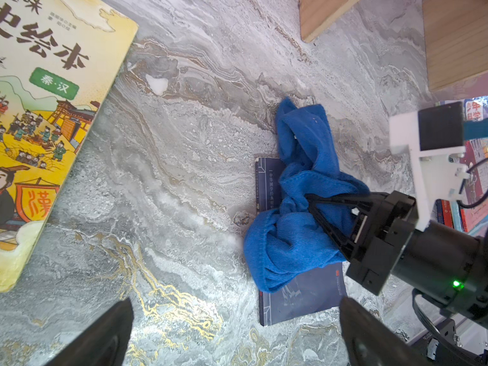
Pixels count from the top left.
Do you agree or disagree: the gripper isn't to the right of the book near [26, 60] in the wrist camera image.
Disagree
Would taping a card over the right half of the image leave the book near [26, 60] mostly uncovered?
Yes
